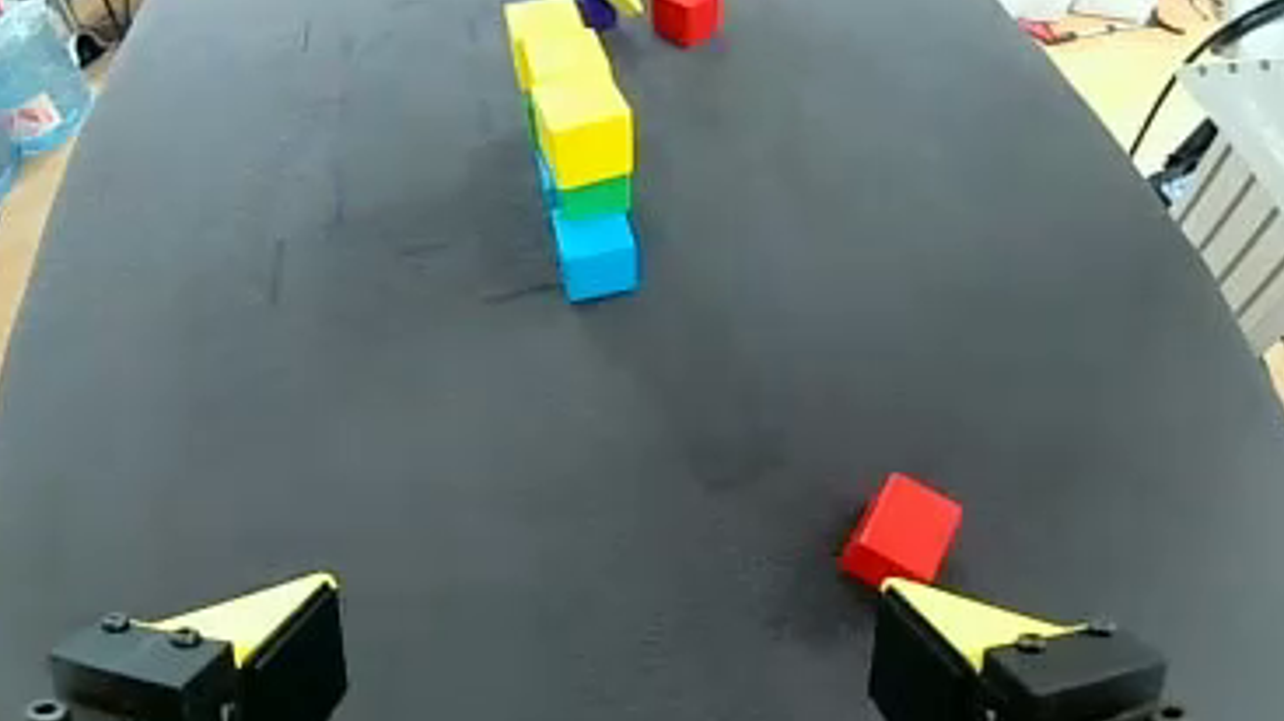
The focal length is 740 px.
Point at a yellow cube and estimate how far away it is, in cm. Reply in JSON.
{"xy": [582, 113], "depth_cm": 26.0}
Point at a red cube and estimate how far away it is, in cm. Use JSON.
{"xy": [907, 530], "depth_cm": 22.9}
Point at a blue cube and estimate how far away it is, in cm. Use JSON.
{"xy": [596, 250], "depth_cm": 30.1}
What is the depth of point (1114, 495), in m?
0.255
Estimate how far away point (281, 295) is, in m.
0.333
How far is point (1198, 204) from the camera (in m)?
0.559
